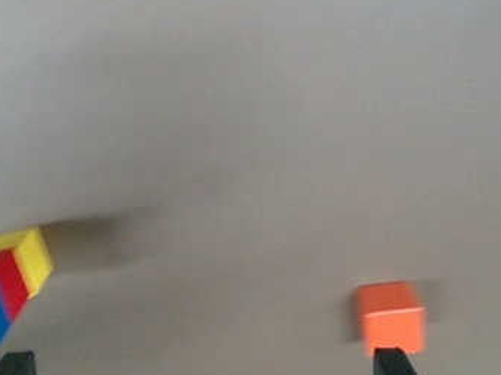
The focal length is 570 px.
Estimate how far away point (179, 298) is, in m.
0.579
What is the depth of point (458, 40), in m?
0.500
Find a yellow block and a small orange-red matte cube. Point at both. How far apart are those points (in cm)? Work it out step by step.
Yellow block: at (34, 259), depth: about 53.7 cm
Small orange-red matte cube: at (392, 313), depth: about 53.0 cm
Offset across the image: about 33.8 cm
Depth offset = 53.7 - 53.0 = 0.7 cm
Total distance = sqrt(offset across the image^2 + depth offset^2) = sqrt(33.8^2 + 0.7^2) = 33.8 cm
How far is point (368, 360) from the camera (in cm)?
60.2
